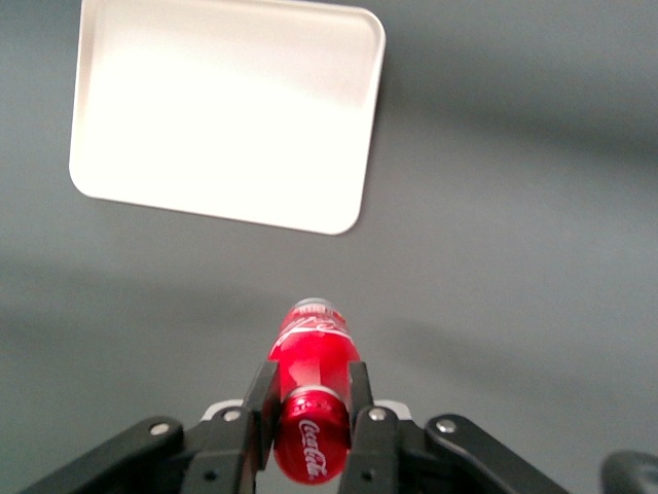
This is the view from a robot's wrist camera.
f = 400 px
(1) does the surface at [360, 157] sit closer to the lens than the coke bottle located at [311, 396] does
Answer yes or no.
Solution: no
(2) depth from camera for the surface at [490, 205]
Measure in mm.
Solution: 484 mm
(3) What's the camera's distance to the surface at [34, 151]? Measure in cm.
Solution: 51.6 cm
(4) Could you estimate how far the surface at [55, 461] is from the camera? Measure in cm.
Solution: 55.1 cm
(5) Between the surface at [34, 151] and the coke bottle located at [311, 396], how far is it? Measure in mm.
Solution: 571 mm
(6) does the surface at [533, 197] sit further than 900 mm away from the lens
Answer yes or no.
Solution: no
